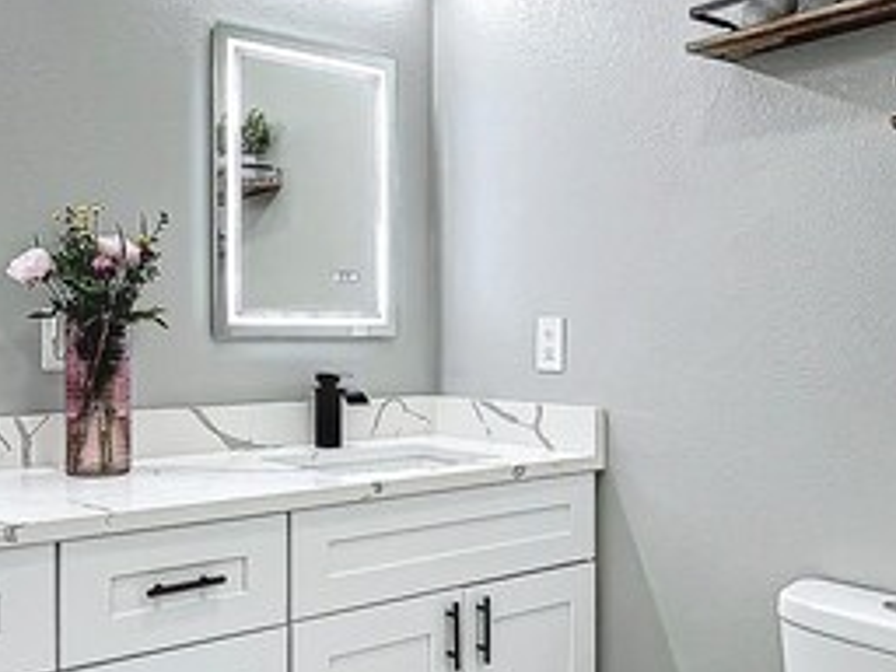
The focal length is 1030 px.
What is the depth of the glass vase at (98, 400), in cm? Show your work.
Opposite edges: (72, 322), (75, 476)
Real span ≈ 29.0 cm
Apparent span = √((75 - 72)² + (476 - 322)²) = 154 px
Distance = focal length · real span / apparent span = 1030 · 29.0 / 154 = 194.0 cm
